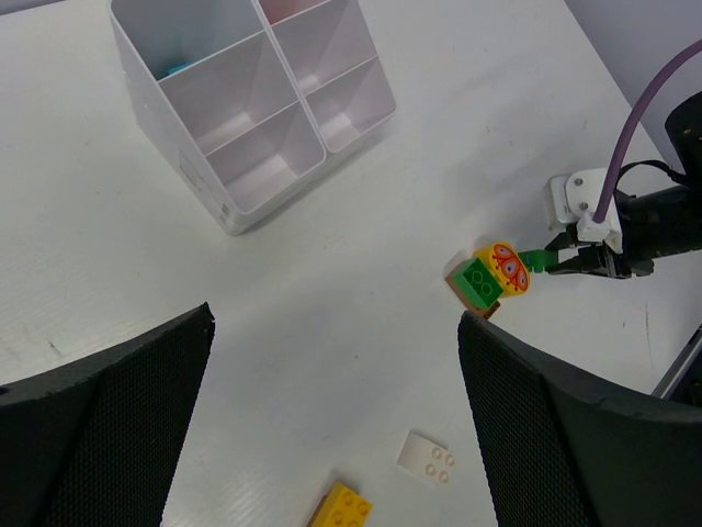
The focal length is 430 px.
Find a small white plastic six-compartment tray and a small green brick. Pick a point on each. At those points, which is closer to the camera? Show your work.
Small white plastic six-compartment tray: pixel (281, 87), depth ~ 34.9 cm
Small green brick: pixel (474, 279), depth ~ 45.3 cm
Comparison: 34.9 < 45.3
Closer to the camera: small white plastic six-compartment tray
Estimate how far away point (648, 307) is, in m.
0.581
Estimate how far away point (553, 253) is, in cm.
47.3
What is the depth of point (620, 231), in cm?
32.2
